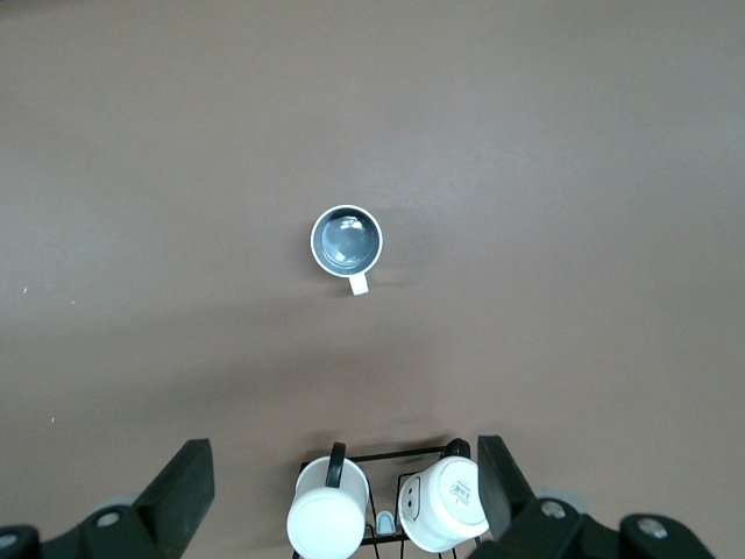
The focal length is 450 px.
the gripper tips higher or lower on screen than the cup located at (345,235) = lower
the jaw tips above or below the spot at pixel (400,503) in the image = above
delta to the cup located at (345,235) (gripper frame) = 0.9 inches to the left, then 2.7 inches up, then 16.4 inches forward
